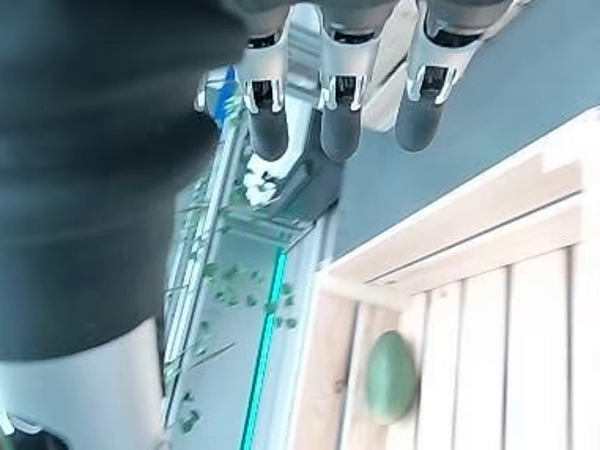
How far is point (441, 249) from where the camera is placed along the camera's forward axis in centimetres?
48.8

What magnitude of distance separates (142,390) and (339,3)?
0.266 feet

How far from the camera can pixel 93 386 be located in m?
0.072

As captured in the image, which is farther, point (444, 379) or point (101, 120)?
point (444, 379)

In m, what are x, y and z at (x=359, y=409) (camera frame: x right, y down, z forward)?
(0.078, 0.241, 0.632)

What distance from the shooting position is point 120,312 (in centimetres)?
7.0

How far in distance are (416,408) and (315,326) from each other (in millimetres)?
163

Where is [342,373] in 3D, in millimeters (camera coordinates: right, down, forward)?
(57, 200, 655)

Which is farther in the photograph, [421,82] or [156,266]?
[421,82]

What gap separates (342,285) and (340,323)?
52 mm

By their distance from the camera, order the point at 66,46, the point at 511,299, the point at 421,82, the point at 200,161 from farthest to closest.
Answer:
the point at 511,299 > the point at 421,82 > the point at 200,161 > the point at 66,46

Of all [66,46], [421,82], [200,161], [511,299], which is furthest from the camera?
[511,299]

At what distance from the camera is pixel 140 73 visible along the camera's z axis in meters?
0.056

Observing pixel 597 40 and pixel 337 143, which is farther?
pixel 597 40

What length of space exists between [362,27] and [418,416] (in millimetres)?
518

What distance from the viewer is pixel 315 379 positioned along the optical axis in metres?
0.637

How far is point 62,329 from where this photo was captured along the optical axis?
0.064 meters

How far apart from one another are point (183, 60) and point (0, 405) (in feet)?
0.182

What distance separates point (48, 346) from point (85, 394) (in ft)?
0.040

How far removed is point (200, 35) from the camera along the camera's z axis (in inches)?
2.41

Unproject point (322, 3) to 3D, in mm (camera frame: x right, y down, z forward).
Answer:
(4, -43, 102)

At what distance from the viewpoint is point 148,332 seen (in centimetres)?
8.3

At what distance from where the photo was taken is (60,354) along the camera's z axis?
2.58 inches
